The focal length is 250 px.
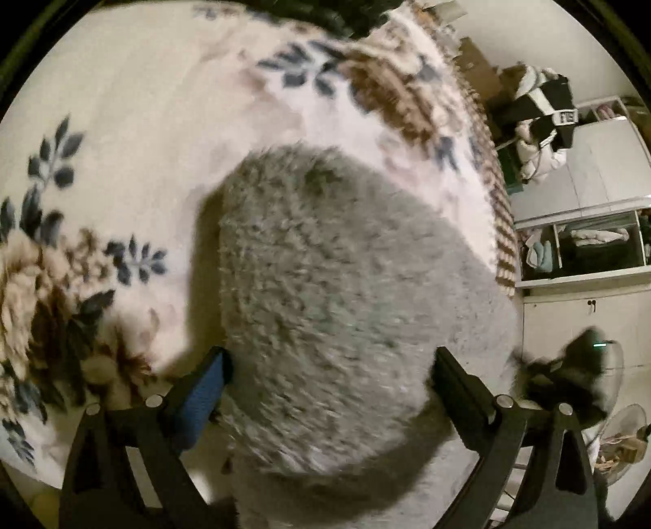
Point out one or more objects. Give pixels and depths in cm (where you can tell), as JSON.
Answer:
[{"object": "dark garment", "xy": [325, 16]}, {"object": "pants", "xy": [334, 293], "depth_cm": 8.6}, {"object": "fan", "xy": [622, 439]}, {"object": "floral blanket", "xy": [121, 134]}]

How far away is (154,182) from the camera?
0.339ft

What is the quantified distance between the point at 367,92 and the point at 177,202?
0.617ft

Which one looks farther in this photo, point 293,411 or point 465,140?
point 465,140

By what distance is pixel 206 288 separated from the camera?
0.412 feet

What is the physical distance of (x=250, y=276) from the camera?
0.304 ft

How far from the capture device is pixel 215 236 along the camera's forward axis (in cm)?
12.6

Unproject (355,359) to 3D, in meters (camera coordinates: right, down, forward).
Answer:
(0.012, 0.030, 0.081)

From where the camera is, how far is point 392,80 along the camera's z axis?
19.6cm

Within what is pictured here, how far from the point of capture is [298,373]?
0.08 m

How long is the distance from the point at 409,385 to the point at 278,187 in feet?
0.31

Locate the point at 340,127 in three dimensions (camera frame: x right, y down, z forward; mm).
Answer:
(14, -112, 164)

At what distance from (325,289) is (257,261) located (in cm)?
2.9

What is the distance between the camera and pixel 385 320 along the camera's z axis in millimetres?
88

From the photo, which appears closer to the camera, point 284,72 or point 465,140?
point 284,72

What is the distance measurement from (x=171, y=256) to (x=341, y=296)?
0.311ft

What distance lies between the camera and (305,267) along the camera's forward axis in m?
0.09

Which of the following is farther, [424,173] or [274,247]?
[424,173]
